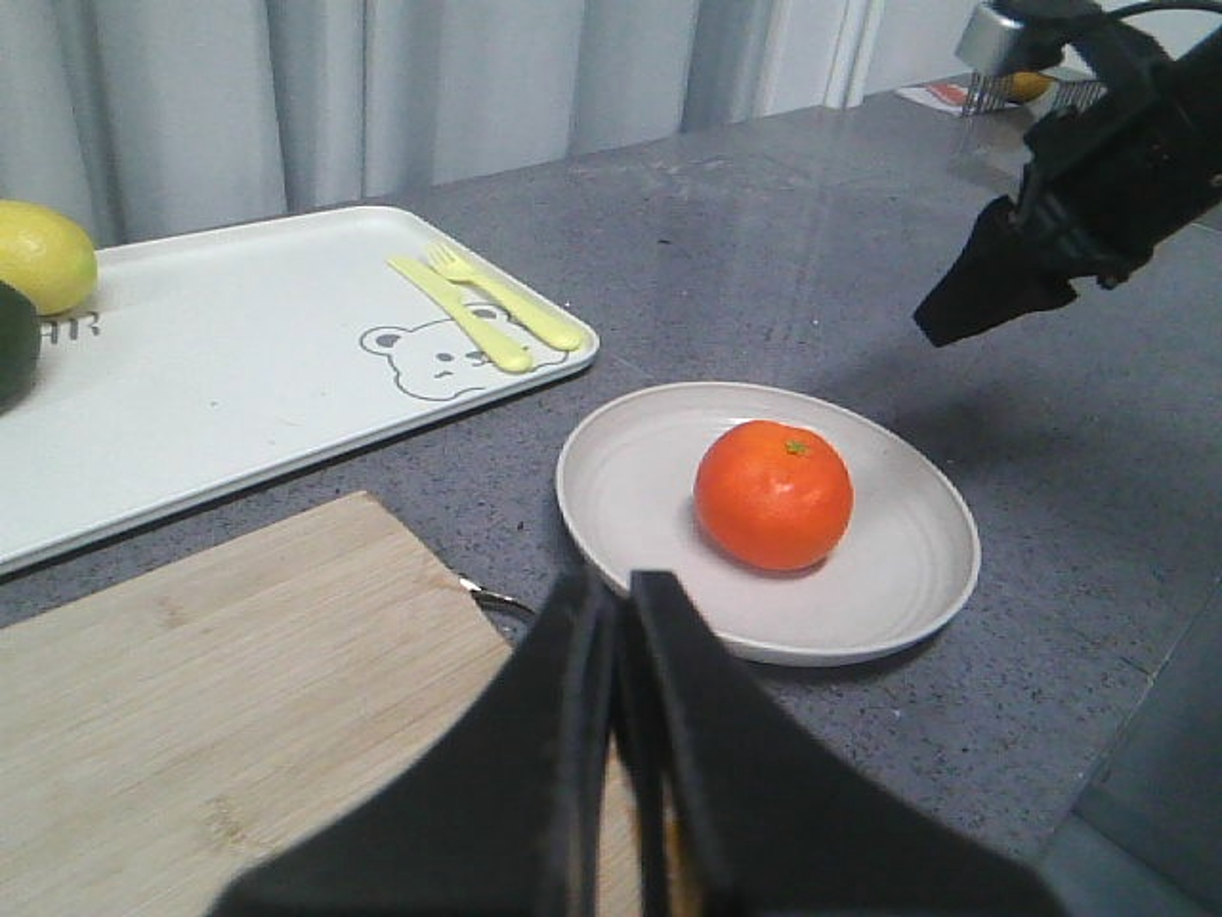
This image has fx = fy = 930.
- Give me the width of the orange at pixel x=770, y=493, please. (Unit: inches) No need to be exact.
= 3
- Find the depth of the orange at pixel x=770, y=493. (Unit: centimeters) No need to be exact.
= 41
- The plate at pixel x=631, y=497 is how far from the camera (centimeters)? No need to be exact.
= 47
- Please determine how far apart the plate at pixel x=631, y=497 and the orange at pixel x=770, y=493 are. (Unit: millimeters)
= 85
